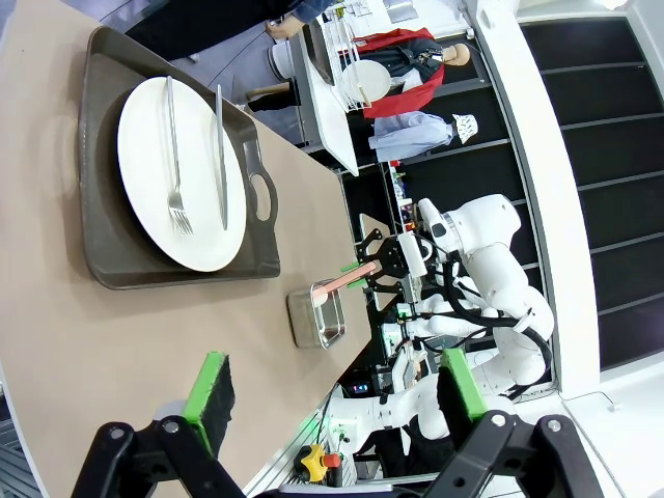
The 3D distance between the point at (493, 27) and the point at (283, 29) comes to 427 centimetres.
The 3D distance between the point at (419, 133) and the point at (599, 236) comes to 263 centimetres.
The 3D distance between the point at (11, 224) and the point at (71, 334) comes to 10 centimetres.
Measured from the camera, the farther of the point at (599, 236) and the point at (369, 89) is the point at (599, 236).
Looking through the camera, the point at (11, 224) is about 22 centimetres away.
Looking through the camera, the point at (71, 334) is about 26 centimetres away.
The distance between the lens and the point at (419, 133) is 293 centimetres.
